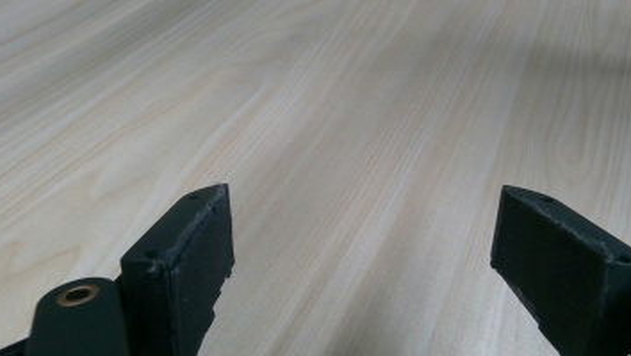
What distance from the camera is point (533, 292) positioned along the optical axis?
83 millimetres

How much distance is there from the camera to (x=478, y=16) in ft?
0.855

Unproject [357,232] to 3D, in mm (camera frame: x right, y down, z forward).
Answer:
(17, 22, 159)

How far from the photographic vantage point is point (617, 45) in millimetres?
249

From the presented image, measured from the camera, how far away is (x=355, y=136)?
0.191 metres

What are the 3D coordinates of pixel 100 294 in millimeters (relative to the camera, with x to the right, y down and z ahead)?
(-37, 20, 67)

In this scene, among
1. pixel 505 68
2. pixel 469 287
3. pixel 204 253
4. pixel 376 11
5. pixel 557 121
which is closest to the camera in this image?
pixel 204 253

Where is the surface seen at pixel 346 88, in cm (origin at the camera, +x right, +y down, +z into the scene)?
(1.7, -4.9, 21.1)

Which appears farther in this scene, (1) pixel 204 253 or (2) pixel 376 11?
(2) pixel 376 11

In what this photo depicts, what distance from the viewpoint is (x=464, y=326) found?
0.138 m

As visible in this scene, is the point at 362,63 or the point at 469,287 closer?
the point at 469,287

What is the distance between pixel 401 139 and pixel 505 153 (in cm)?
5.2

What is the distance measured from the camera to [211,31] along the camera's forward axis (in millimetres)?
235

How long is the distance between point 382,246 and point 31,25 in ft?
0.775

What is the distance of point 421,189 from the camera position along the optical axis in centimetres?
17.3

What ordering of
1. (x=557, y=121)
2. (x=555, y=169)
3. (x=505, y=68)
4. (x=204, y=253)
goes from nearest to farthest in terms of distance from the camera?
(x=204, y=253) < (x=555, y=169) < (x=557, y=121) < (x=505, y=68)

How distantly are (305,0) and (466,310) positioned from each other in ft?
0.705

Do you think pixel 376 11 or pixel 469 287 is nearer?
pixel 469 287

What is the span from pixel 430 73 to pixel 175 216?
0.182 metres

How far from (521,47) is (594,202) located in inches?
4.60

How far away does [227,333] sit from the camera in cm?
13.4

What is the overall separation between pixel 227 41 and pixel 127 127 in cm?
8.0

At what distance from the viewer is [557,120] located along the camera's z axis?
20.4 centimetres
